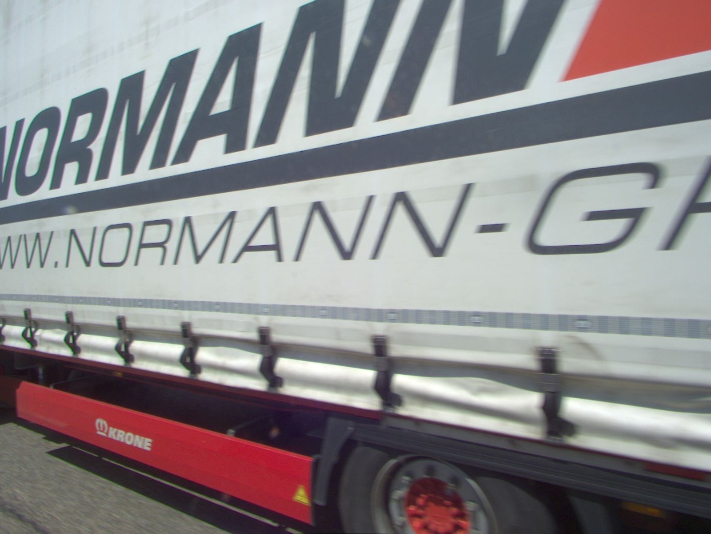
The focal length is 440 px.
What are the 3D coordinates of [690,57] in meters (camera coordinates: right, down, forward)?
(0.79, -0.48, 1.08)

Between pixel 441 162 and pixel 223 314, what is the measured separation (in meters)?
1.24

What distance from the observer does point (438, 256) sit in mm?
1587

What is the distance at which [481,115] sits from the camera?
139cm

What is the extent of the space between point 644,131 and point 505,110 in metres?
0.38

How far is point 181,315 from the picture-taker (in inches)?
87.6

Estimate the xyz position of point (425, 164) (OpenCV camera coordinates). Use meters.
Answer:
(0.24, -0.34, 1.52)

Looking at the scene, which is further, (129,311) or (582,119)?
(129,311)

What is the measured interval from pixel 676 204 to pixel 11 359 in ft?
17.1

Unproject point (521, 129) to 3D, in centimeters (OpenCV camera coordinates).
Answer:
(47, -38, 127)

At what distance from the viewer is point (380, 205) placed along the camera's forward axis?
1690 mm

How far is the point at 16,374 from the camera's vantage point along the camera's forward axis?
4.12 meters

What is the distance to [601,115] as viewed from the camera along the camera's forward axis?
1210mm

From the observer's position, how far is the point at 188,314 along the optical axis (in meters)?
2.21

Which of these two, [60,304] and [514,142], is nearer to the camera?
[514,142]

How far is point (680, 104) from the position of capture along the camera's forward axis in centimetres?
111

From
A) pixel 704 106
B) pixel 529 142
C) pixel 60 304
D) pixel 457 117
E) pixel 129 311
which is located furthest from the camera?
pixel 60 304

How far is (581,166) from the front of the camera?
1216 millimetres

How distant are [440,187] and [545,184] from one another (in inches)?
13.2

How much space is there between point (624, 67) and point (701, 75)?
16 centimetres

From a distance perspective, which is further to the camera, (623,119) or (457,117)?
(457,117)

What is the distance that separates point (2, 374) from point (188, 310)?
3.22m

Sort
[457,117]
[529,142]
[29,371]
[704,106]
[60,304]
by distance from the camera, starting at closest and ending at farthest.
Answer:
[704,106], [529,142], [457,117], [60,304], [29,371]
